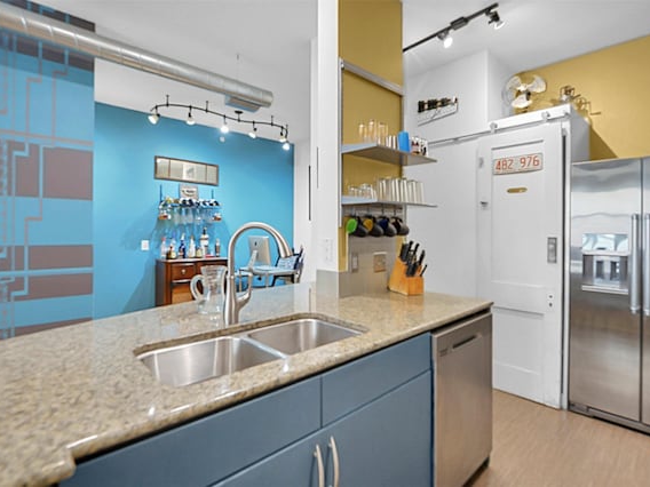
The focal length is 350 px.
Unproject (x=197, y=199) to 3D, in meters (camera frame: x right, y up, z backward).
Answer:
(-1.99, 0.69, -5.48)

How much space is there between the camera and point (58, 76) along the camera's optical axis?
2.82m

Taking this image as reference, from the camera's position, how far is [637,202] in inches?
87.4

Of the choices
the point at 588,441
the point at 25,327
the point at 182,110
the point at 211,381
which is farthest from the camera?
the point at 182,110

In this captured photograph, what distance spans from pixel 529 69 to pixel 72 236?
4.46 m

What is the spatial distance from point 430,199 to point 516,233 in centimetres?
89

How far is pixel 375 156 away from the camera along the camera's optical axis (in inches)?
84.2

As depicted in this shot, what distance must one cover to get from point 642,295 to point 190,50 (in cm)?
419

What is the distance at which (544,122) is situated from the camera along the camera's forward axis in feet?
8.57

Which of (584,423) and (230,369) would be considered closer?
(230,369)

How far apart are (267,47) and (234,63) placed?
0.54 m

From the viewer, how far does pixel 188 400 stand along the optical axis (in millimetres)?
782

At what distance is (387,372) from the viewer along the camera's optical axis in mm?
1265

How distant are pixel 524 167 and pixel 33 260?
3882mm

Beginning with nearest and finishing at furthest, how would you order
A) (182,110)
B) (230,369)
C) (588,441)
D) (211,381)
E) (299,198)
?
1. (211,381)
2. (230,369)
3. (588,441)
4. (182,110)
5. (299,198)

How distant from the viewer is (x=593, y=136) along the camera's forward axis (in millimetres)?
3095

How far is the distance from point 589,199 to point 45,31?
13.2ft

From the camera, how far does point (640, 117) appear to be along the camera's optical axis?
2.85 metres

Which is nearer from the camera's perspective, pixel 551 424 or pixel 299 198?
pixel 551 424

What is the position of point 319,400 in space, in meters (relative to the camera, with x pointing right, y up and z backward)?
(-0.01, -0.47, -1.02)

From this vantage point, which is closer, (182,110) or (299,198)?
(182,110)

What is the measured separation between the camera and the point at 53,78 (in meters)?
2.80

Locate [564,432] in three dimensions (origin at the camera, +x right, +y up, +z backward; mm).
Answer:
(1596, -1259, -2248)
